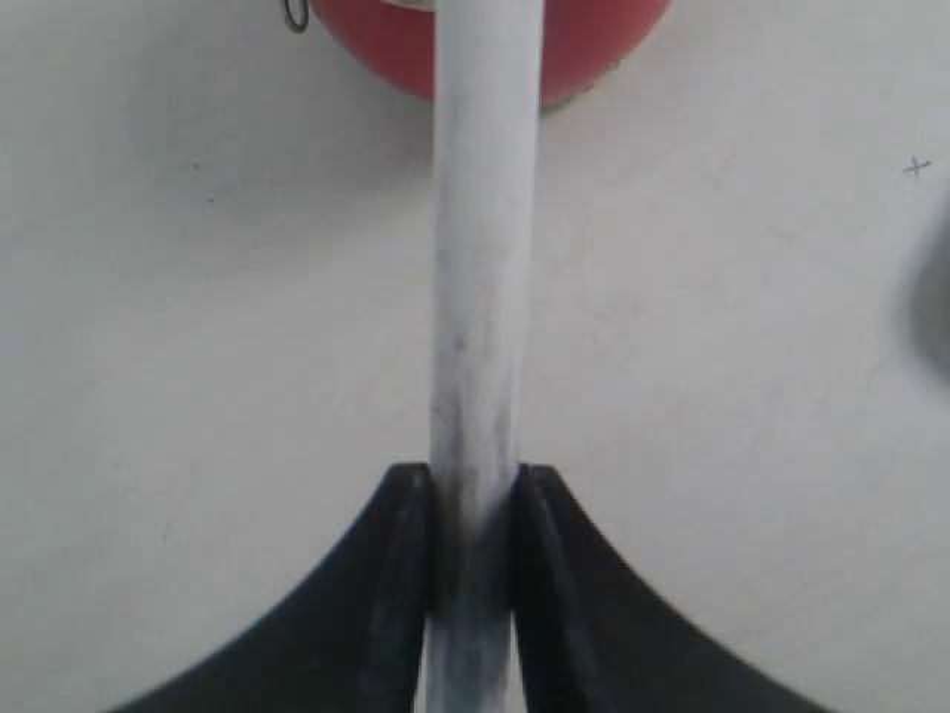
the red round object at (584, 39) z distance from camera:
0.23 meters
